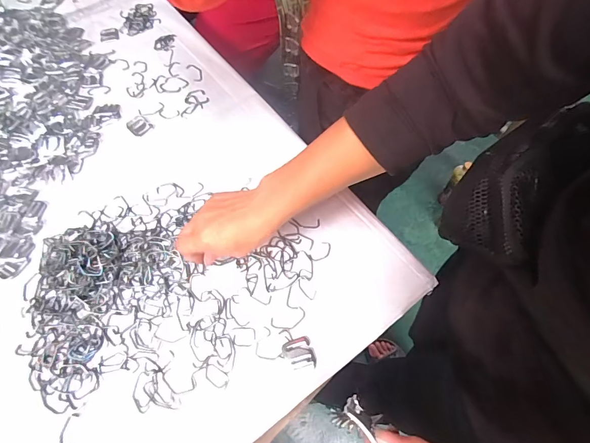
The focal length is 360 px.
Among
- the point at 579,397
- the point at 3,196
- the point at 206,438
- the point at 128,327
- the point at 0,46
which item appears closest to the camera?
the point at 579,397

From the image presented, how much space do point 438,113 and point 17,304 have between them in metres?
0.487

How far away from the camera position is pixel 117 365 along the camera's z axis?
1.257ft

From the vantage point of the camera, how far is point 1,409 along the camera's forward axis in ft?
1.194

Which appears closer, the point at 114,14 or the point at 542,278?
the point at 542,278

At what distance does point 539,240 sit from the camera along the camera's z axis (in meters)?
0.279

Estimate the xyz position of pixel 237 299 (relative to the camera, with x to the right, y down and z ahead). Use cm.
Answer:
(-6.7, 9.1, 41.5)

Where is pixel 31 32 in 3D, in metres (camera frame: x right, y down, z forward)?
(-0.462, -0.331, 0.628)

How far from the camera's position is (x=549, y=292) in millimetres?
271

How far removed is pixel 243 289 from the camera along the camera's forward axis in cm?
42.1

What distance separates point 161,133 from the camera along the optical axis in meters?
0.533

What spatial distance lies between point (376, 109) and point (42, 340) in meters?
0.425

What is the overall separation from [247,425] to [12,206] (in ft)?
1.344

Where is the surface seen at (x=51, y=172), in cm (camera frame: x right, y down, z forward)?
(-33.7, -6.8, 49.5)

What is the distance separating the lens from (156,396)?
0.370 meters

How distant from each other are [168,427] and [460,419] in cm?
31.3

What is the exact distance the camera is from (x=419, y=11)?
328mm

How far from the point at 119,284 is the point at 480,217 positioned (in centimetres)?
39.3

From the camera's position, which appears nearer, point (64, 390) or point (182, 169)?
point (64, 390)

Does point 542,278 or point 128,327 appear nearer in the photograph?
point 542,278

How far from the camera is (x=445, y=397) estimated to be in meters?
0.420

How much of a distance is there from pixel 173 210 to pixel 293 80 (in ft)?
1.514

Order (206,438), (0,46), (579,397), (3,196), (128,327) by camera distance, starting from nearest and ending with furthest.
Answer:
(579,397) < (206,438) < (128,327) < (3,196) < (0,46)
